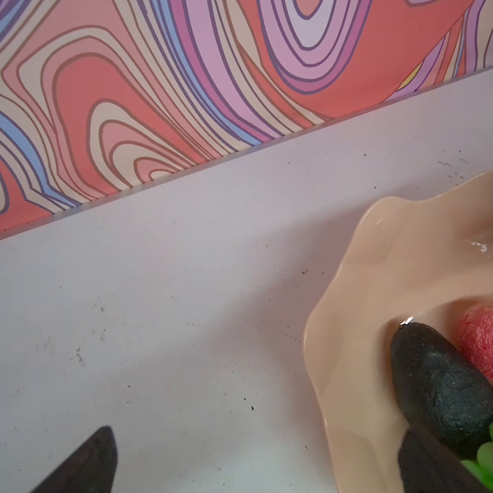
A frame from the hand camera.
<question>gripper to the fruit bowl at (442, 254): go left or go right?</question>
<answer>Right</answer>
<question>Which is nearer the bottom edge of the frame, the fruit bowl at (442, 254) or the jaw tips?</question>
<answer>The jaw tips</answer>
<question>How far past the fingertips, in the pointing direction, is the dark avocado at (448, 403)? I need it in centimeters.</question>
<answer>9.0 cm</answer>
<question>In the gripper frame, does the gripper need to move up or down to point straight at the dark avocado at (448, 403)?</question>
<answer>Down</answer>
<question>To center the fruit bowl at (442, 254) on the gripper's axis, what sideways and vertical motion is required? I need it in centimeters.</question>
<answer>Right: 16.0 cm / down: 2.2 cm</answer>
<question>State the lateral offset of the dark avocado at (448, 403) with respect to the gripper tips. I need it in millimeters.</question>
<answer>Right: 134 mm</answer>
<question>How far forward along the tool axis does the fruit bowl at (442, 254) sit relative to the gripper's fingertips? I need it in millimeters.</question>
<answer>178 mm</answer>
